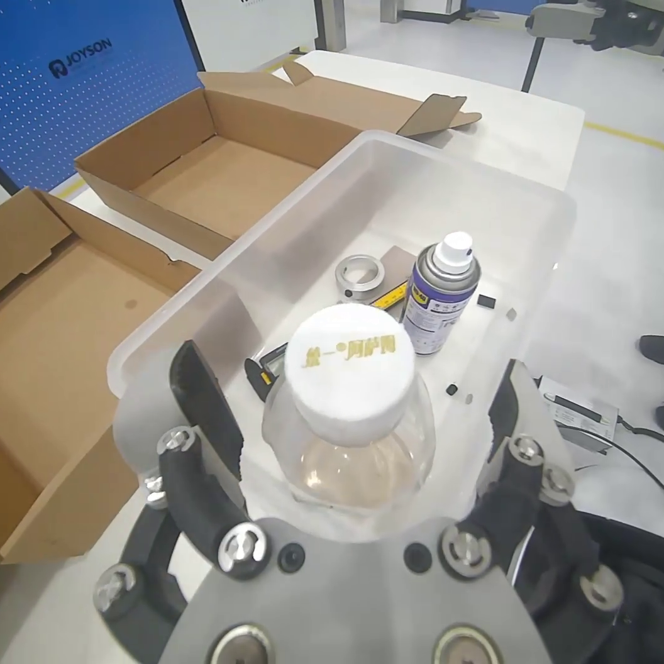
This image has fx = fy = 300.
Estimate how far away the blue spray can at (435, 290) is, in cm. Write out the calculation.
Real size ≈ 4.2 cm
Opposite edges: (411, 276), (465, 307)
Size in pixels = √((465 - 411)² + (307 - 276)²) = 62 px
Depth = focal length × real size / size in pixels = 300 × 4.2 / 62 = 20.3 cm
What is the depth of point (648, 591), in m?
0.498
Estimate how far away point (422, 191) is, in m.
0.290
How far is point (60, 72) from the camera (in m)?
1.426
